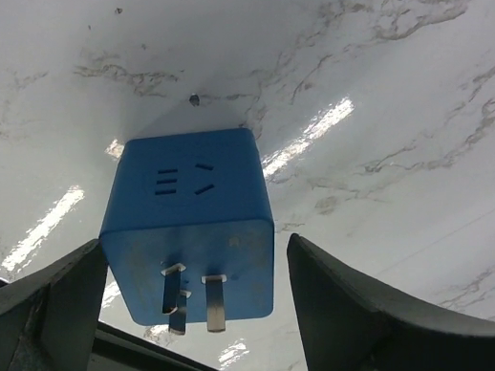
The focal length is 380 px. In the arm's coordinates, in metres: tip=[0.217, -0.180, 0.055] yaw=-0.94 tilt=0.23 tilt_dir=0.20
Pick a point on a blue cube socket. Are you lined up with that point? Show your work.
Blue cube socket: at (188, 229)
Spot straight below the gripper: (195, 248)
Error right in the image ≈ -0.003 m
Error up in the image ≈ 0.023 m
Image right, in the arm's axes = (cos(yaw), sin(yaw)) = (cos(-0.94), sin(-0.94)) = (0.590, -0.808)
Image up, in the arm's axes = (-sin(yaw), cos(yaw)) = (0.808, 0.590)
Move = error right × image right + error up × image up = -0.003 × (0.590, -0.808) + 0.023 × (0.808, 0.590) = (0.017, 0.016) m
Goal = tip + move = (0.217, -0.180) + (0.017, 0.016) = (0.234, -0.164) m
Distance to move = √(0.017² + 0.016²) = 0.023 m
Lined up (within 0.02 m)? 0.023 ≥ 0.02, so no
